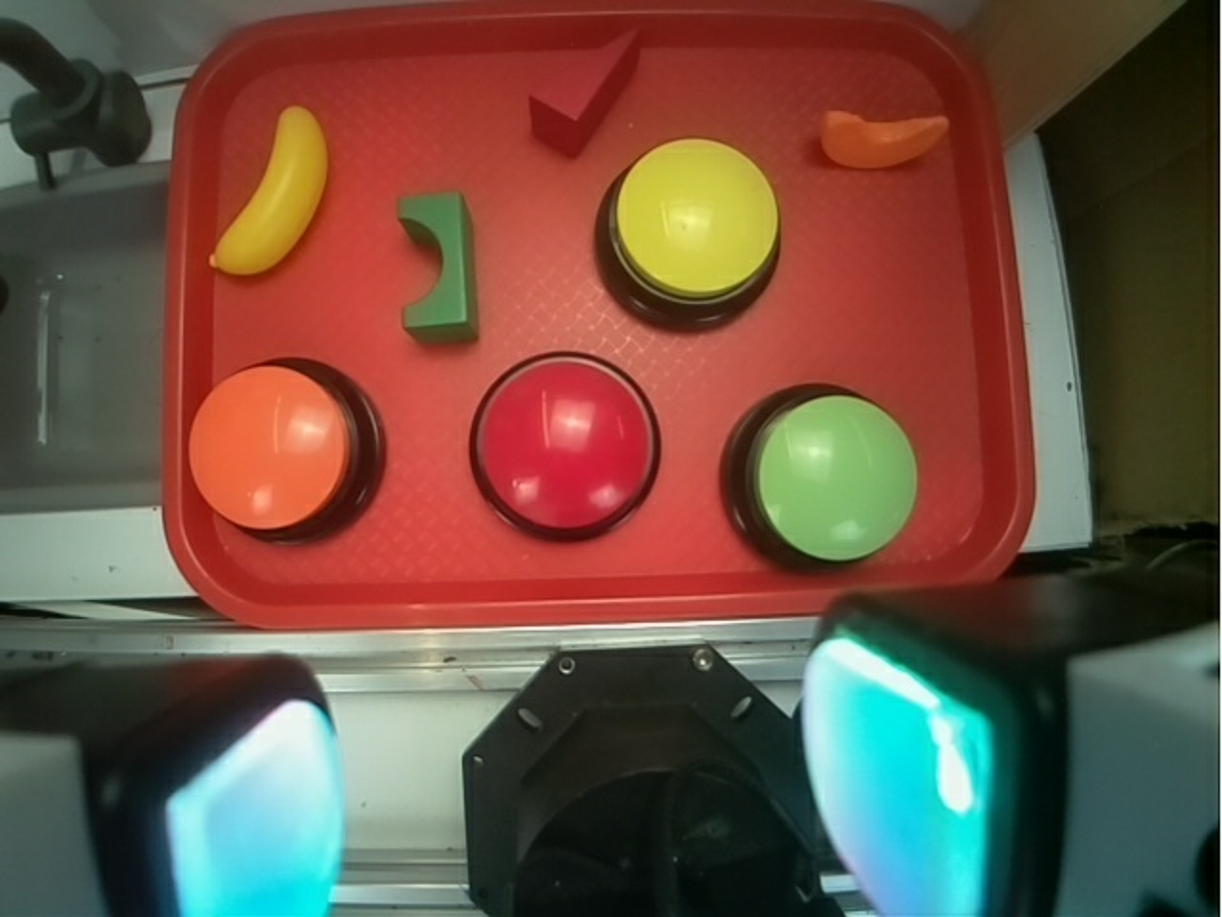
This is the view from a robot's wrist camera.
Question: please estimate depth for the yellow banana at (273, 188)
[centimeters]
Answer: 29.7 cm

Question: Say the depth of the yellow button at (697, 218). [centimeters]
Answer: 28.0 cm

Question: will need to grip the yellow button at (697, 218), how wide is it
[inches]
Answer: 3.0 in

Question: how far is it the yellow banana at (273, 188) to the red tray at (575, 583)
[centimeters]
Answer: 24.2 cm

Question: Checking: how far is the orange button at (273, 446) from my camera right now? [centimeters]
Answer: 27.4 cm

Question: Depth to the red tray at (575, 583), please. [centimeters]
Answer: 30.7 cm

